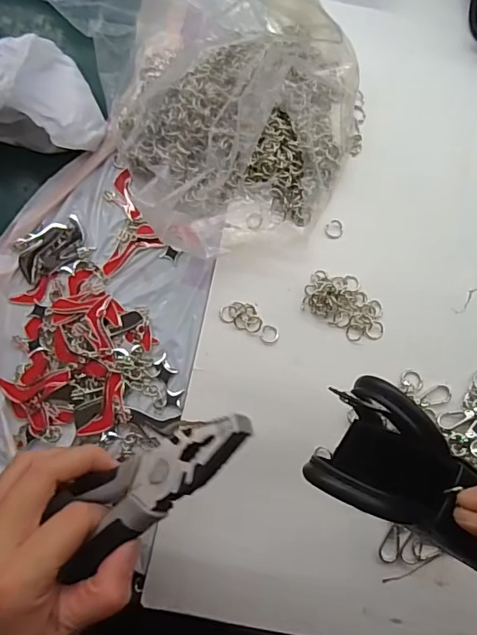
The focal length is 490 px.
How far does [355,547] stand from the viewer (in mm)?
309

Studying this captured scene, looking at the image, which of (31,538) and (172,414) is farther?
(172,414)

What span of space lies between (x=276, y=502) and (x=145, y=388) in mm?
118

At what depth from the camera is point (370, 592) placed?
0.994 feet

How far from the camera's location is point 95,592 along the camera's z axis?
235 mm

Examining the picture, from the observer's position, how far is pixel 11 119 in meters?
0.372

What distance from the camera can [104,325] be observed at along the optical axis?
35.0 centimetres

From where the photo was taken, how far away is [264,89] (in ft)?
1.139

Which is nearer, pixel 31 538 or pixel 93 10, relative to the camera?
pixel 31 538

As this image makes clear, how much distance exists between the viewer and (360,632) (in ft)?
0.978

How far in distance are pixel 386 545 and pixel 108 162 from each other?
0.336 m

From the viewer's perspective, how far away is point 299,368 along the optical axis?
1.116 ft

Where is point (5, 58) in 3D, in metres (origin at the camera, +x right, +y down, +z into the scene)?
(-0.139, -0.157, 0.321)

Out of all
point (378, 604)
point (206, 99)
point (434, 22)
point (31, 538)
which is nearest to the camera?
point (31, 538)

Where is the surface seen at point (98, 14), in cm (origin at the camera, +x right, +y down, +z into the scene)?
(-9.6, -21.2, 36.6)

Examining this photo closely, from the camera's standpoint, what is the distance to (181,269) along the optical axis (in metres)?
0.363

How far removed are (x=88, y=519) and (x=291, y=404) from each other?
0.478 feet

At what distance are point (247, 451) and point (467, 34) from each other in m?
0.369

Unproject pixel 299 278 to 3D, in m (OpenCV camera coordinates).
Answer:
(0.045, -0.027, 0.350)

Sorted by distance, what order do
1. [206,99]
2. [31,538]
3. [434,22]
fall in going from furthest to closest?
1. [434,22]
2. [206,99]
3. [31,538]

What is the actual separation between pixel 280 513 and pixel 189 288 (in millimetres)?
169

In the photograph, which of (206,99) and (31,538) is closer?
(31,538)
